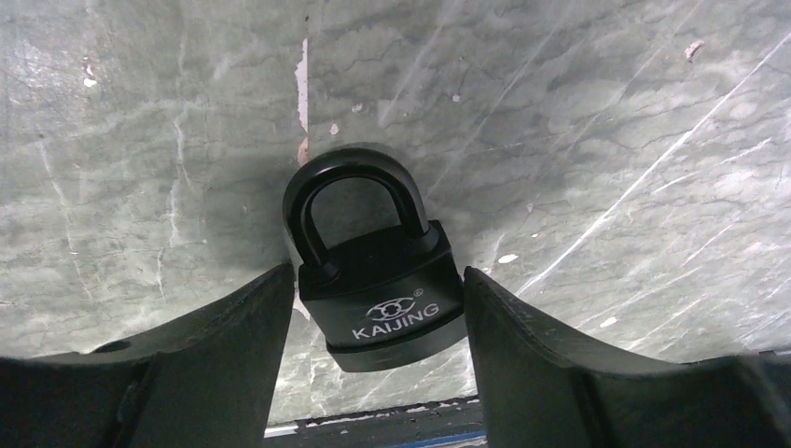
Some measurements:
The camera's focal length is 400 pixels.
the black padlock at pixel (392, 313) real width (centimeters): 5
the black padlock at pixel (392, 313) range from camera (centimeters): 14
